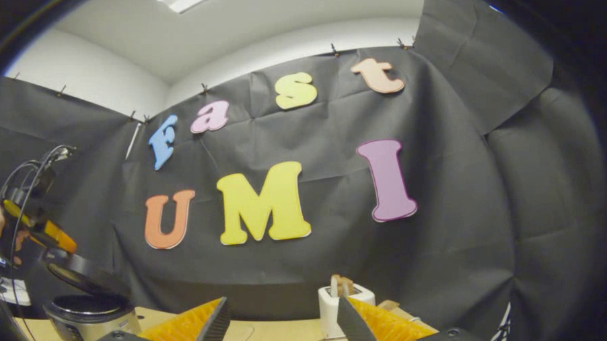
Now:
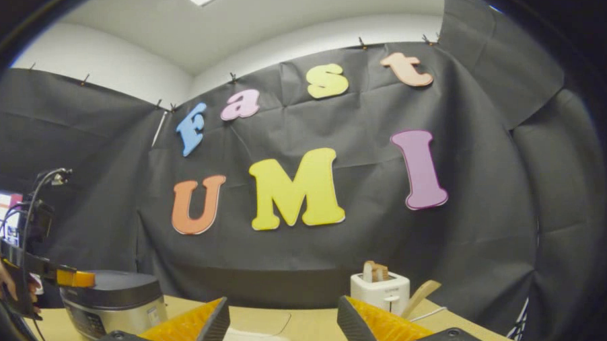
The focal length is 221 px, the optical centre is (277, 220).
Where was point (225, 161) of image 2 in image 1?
[194, 175]
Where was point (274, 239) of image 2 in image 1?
[242, 253]
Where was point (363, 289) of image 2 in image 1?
[328, 303]
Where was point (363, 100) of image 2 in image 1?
[331, 110]
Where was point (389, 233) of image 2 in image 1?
[356, 245]
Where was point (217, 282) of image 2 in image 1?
[189, 296]
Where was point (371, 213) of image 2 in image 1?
[337, 226]
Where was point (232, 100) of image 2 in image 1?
[202, 112]
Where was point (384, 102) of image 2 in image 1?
[353, 111]
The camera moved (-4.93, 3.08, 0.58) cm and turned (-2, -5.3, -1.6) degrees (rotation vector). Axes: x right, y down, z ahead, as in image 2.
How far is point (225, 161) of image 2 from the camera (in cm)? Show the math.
In image 1: (194, 175)
Lens distortion: too large to triangulate
Depth by eye ~ 103.8 cm
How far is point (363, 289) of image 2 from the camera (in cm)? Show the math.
In image 1: (328, 303)
Lens distortion: too large to triangulate
Depth by eye ~ 49.4 cm
